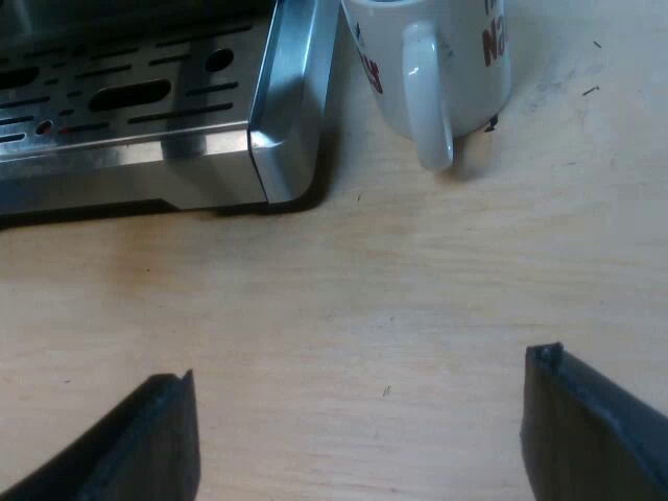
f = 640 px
Not the pixel distance, the real one: how far is point 341,402 from the white mug at 438,53? Measure in cm. Just the number.
17.5
Give the depth of point 341,402 relative to the camera. Measure in cm. Just the number.
30.4
Please verify whether the lens is less than 20 centimeters from the white mug at 438,53. Answer yes or no.
no
What distance separates point 26,139 from the camera? Measure in cm. Just the number.
38.8
which is deeper point 95,62 or point 266,283
point 95,62
need distance point 279,152 to point 266,283
Measure in cm. Just the number.
7.2
For this image, determine the depth of point 82,258. Measure in cm. Just the number.
40.4
How far from the camera would you say point 450,482 is? Measure in cm. Just the number.
27.1
